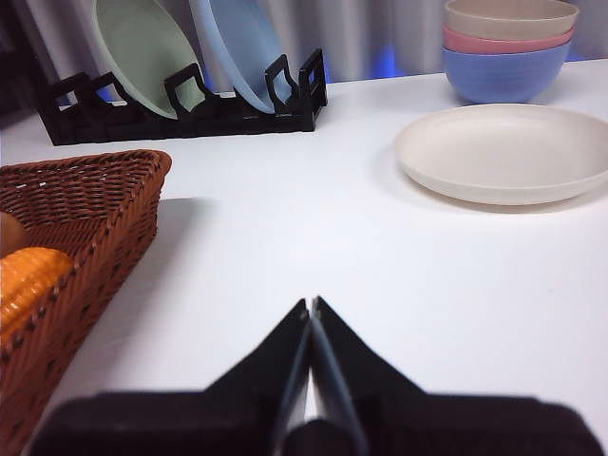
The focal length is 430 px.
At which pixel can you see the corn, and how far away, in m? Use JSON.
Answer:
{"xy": [28, 286], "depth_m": 0.246}

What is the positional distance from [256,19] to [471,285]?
516 millimetres

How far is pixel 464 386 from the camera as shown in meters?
0.222

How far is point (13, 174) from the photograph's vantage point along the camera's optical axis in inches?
15.36

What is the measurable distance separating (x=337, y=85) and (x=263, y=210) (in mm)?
411

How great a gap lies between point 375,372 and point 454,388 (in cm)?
15.7

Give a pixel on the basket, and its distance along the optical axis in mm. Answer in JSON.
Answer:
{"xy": [86, 203], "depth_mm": 393}

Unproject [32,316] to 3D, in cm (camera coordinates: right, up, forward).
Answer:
(-13.5, -4.4, 20.8)

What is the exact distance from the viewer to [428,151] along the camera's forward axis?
445mm

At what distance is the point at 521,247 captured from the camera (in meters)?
0.308

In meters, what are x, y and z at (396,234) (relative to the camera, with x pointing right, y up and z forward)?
(0.068, -0.006, 0.343)

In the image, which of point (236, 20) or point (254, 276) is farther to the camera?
point (236, 20)

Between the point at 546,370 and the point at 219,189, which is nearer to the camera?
the point at 546,370

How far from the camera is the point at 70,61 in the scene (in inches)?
30.62

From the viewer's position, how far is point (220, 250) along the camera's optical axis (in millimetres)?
355

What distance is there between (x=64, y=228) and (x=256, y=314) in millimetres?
224

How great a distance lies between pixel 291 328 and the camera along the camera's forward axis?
107 mm

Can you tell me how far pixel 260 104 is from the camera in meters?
0.551
